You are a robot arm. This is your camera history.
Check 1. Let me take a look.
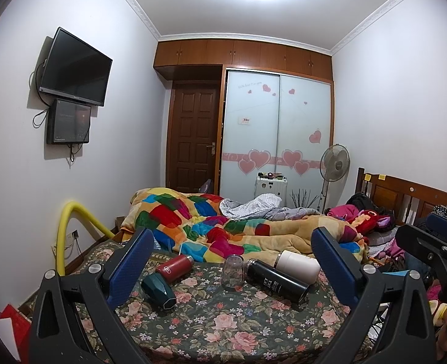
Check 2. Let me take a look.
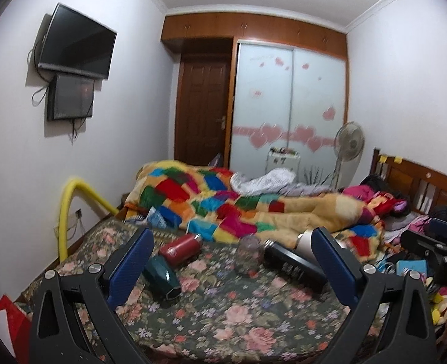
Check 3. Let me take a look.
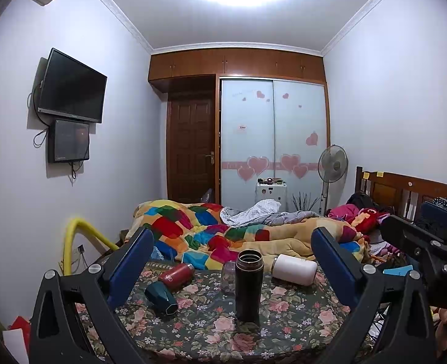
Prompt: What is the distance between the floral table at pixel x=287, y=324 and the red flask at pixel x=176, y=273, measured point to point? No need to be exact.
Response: Close to 367 millimetres.

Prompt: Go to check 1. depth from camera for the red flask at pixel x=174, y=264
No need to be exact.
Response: Close to 518 millimetres.

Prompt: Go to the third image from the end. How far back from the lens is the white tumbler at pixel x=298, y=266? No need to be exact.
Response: Approximately 490 millimetres.

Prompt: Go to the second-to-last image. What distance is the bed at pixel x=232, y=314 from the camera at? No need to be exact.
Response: 326 millimetres from the camera.

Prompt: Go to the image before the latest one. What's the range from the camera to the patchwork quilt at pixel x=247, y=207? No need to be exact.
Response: 974 millimetres, roughly.

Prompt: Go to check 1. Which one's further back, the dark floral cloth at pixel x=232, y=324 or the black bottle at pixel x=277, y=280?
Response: I think the black bottle.

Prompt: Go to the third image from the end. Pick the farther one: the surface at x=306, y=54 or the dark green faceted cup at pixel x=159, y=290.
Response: Farther: the surface at x=306, y=54

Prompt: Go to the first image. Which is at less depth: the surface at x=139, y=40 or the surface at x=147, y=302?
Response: Closer: the surface at x=147, y=302

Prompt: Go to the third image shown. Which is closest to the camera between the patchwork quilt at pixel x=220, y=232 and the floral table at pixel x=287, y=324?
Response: The nearer one is the floral table.

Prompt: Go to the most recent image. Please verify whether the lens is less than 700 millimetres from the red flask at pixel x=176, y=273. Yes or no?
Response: Yes

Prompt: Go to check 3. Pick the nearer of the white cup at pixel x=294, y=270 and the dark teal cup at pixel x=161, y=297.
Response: Should be the dark teal cup.

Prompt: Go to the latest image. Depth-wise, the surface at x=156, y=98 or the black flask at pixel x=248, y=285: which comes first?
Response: The black flask at pixel x=248, y=285, by the look of it.

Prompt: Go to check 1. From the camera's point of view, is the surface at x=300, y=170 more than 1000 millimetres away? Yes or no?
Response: Yes

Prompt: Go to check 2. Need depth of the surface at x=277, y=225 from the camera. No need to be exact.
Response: Roughly 827 millimetres.

